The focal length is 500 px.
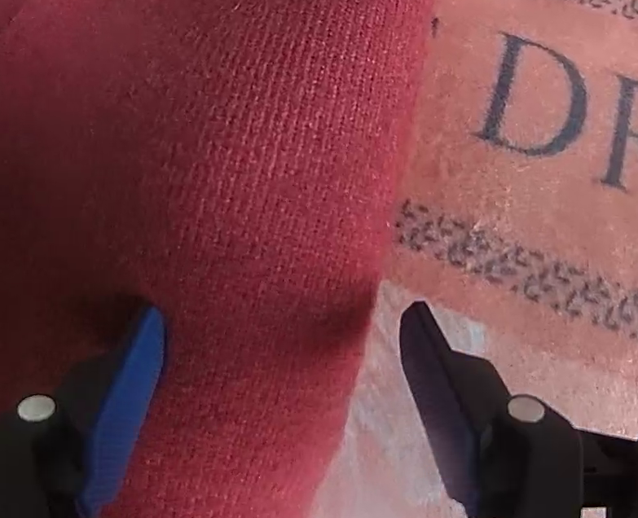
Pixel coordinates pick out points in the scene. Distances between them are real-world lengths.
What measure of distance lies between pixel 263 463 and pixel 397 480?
0.176 ft

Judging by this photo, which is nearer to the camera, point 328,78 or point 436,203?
point 328,78

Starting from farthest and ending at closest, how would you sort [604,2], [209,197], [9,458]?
[604,2] → [209,197] → [9,458]

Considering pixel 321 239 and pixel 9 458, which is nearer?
pixel 9 458

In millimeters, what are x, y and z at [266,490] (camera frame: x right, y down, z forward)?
(-12, 60, 117)

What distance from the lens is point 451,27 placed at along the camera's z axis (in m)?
0.161

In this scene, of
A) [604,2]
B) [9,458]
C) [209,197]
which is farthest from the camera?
[604,2]

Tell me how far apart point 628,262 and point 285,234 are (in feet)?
0.330

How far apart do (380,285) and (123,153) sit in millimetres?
87

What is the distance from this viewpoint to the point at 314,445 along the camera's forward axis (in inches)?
5.01

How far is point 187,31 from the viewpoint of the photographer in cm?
12.3

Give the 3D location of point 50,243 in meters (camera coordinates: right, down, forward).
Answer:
(-0.078, -0.003, 0.131)

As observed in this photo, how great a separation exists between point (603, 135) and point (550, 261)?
4.4cm

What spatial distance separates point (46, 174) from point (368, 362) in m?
0.116

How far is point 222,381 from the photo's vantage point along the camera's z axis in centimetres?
11.4

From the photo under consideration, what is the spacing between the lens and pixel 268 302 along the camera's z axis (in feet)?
0.381

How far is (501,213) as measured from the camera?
0.146m

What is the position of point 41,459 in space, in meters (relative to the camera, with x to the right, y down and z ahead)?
(-0.042, 0.033, 0.065)

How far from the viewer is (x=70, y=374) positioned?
83 mm

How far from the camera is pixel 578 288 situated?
133mm

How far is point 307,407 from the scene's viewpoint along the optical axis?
12.2cm

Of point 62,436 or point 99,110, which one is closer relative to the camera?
point 62,436

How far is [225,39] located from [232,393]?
88 millimetres
